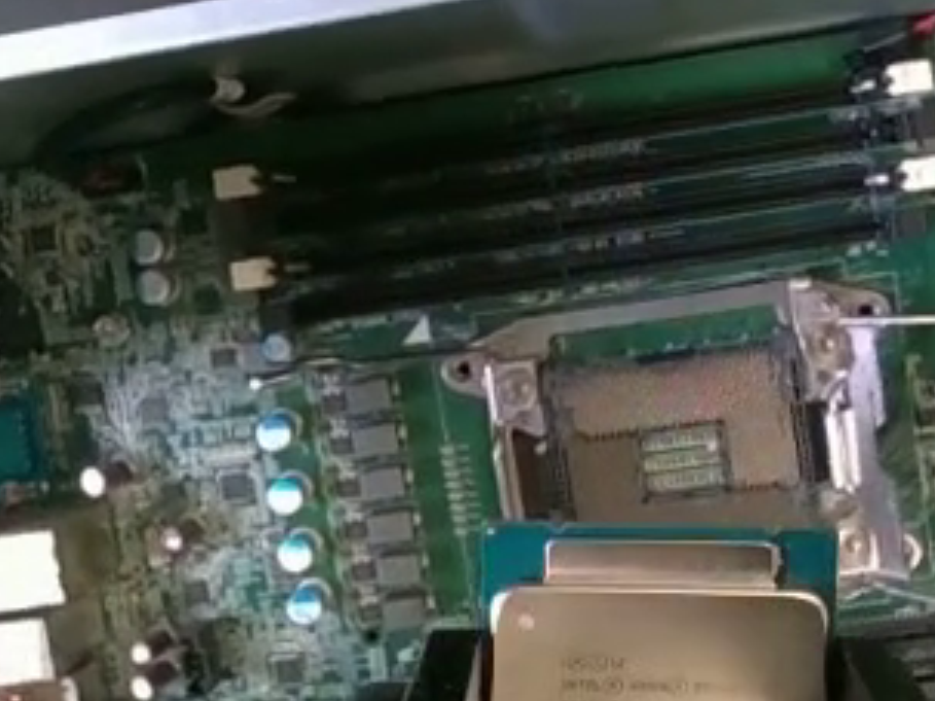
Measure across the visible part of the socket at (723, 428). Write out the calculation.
Physical size ≈ 8.7 cm
Endpoints: (498, 440), (877, 420)
Size in pixels = √((877 − 498)² + (440 − 420)²) = 380 px
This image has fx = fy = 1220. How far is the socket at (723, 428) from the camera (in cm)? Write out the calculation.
Depth = focal length × physical size / size in pixels = 1220 × 8.7 / 380 = 27.9 cm
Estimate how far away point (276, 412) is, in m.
0.287
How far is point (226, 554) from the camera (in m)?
0.296
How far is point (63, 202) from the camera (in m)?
0.293
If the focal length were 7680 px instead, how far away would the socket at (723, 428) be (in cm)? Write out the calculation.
Depth = focal length × physical size / size in pixels = 7680 × 8.7 / 380 = 175.8 cm
